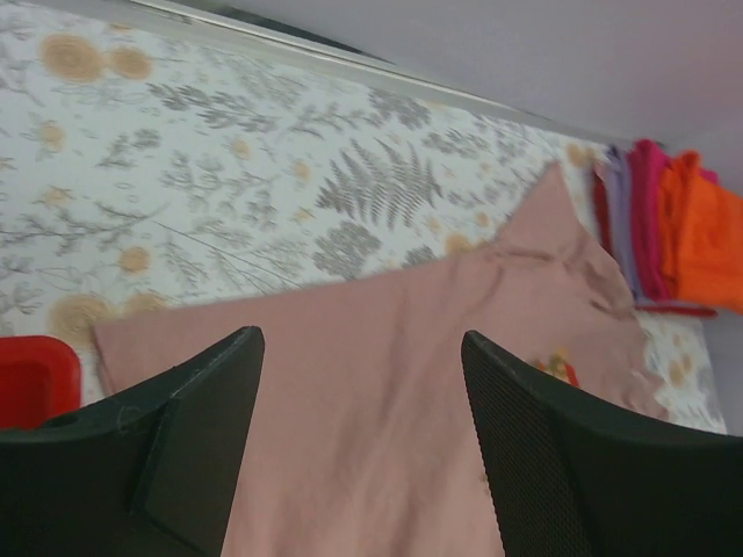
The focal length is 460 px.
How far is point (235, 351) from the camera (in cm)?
12.0
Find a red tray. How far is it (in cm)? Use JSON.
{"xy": [40, 368], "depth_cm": 23.8}
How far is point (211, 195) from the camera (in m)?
0.374
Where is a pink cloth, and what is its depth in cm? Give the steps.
Location: (648, 159)
Opposite edges: (649, 140), (650, 298)
Apparent size = sqrt((650 - 649)**2 + (298 - 140)**2) = 158 px
True size ~ 20.3 cm
Depth = focal length * true size / apparent size = 460 * 20.3 / 158 = 59.1 cm
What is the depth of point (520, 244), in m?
0.551
